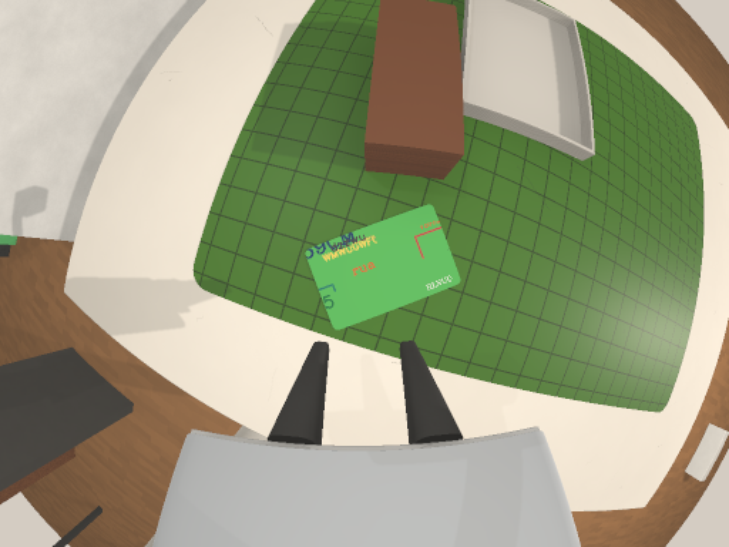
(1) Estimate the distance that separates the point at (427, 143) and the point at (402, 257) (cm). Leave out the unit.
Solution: 7
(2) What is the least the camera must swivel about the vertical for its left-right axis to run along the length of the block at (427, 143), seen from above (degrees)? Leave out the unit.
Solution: 85
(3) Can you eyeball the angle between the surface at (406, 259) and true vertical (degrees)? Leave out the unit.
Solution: 90
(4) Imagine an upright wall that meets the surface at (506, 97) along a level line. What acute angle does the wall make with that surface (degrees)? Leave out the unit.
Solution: 90
